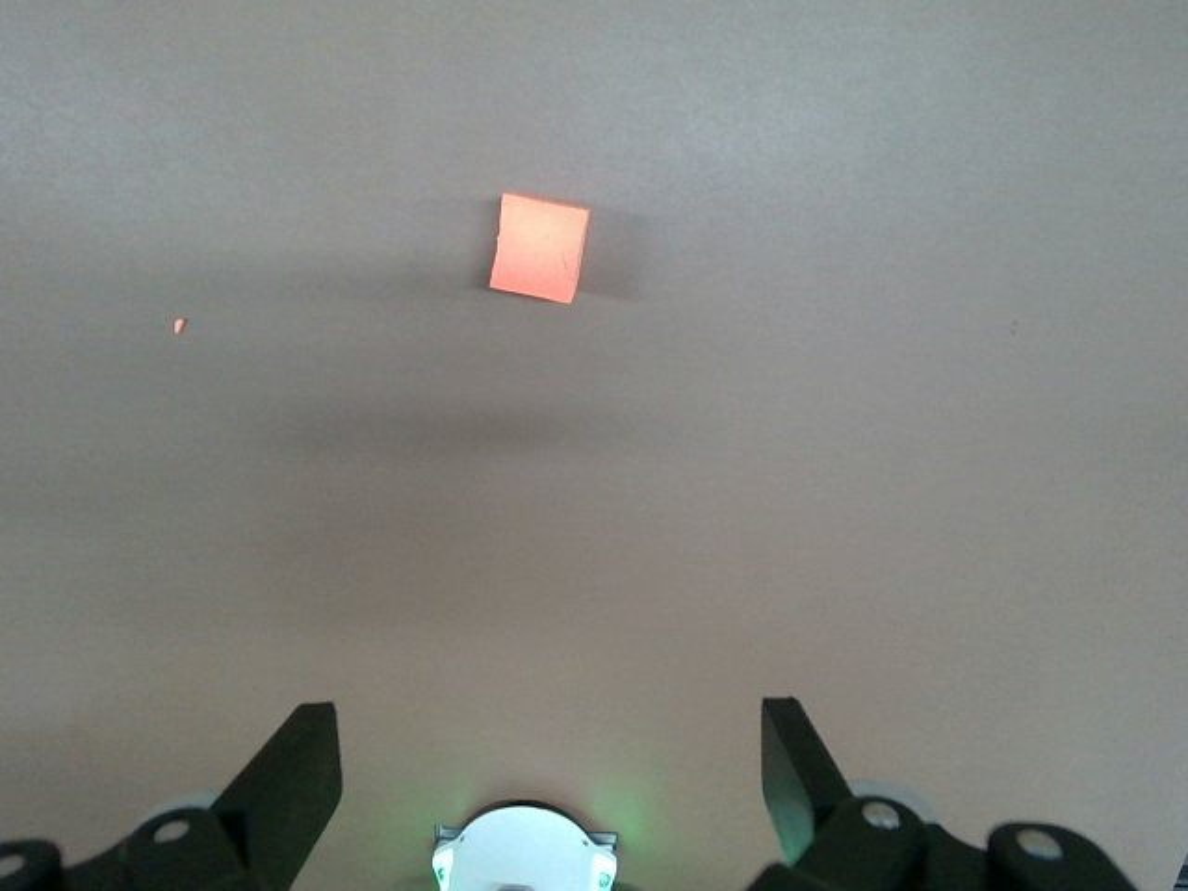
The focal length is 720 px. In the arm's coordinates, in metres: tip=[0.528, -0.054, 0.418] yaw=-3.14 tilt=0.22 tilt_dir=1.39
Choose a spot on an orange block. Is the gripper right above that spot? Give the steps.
Orange block: pixel (541, 249)
Where the gripper would land: (600, 347)
Error right in the image ≈ -0.038 m
Error up in the image ≈ 0.079 m
Image right, in the arm's axes = (cos(yaw), sin(yaw)) = (cos(-3.14), sin(-3.14)) = (-1.000, -0.002)
Image up, in the arm's axes = (-sin(yaw), cos(yaw)) = (0.002, -1.000)
Move = error right × image right + error up × image up = -0.038 × (-1.000, -0.002) + 0.079 × (0.002, -1.000) = (0.038, -0.079) m
Target = tip + move = (0.528, -0.054) + (0.038, -0.079) = (0.566, -0.133) m
Distance to move = √(0.038² + (-0.079)²) = 0.088 m
Lined up (within 0.02 m)? 0.088 ≥ 0.02, so no
